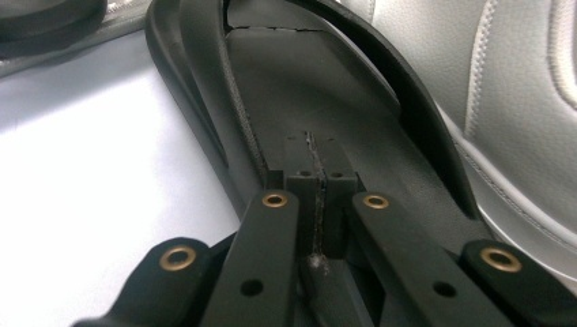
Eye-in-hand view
Input: Can you tell how far point x=41, y=96 is from the camera in cm? Digits only.
Output: 16.8
Input: Let me know the depth of point x=66, y=211. (in cm) Digits only.
Output: 13.5
Input: Estimate how far from the lens point x=475, y=26 is. (in cm) Digits only.
Output: 12.3
Input: What is the distance between point x=41, y=96 and point x=159, y=34, measured point to point in cm? Digits only.
Output: 7.5
